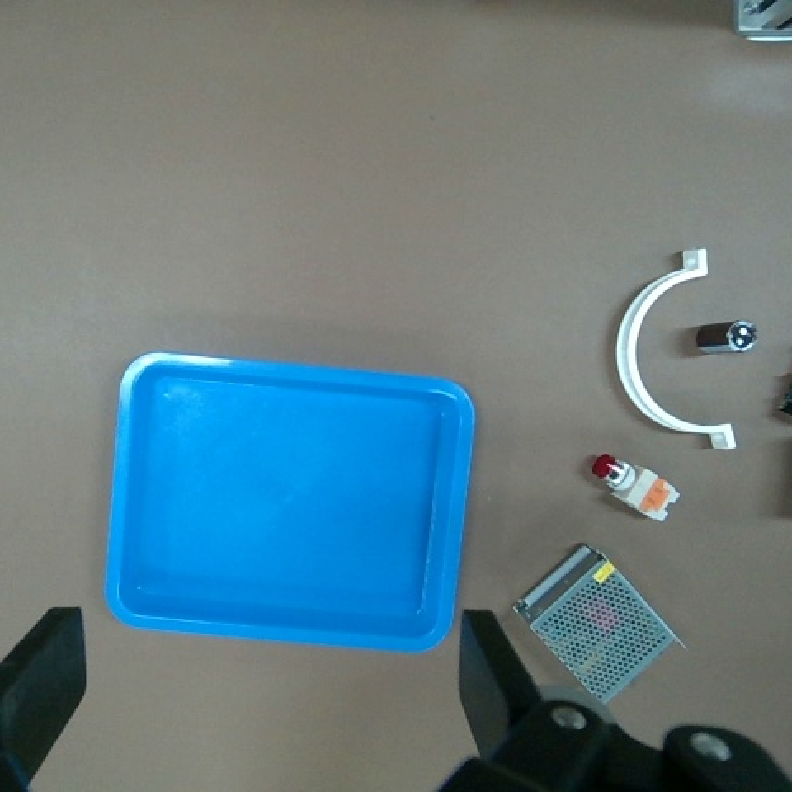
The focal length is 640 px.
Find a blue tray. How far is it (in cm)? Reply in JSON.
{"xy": [291, 495], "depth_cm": 63.1}
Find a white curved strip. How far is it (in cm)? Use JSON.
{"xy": [693, 268], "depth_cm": 62.6}
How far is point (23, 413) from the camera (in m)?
0.620
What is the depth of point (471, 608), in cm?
64.1
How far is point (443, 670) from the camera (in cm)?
64.2
